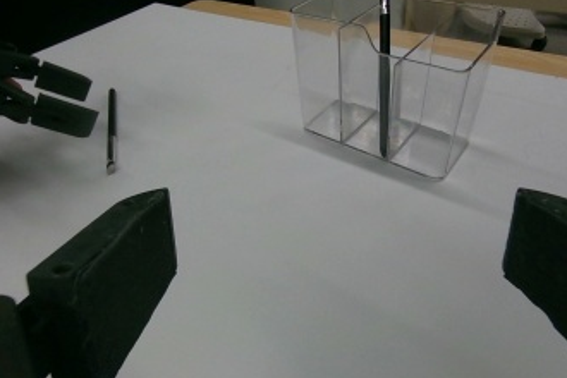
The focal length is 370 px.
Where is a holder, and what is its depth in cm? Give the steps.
Position in the image: (337, 98)
Edges: (298, 71), (479, 94)
Span in pixels = sqrt((479 - 298)^2 + (94 - 71)^2) = 182 px
True span ≈ 12.7 cm
Distance = focal length * true span / span in pixels = 370 * 12.7 / 182 = 25.8 cm
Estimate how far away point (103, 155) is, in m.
0.321
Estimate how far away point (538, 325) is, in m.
0.186
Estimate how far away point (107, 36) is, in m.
0.531
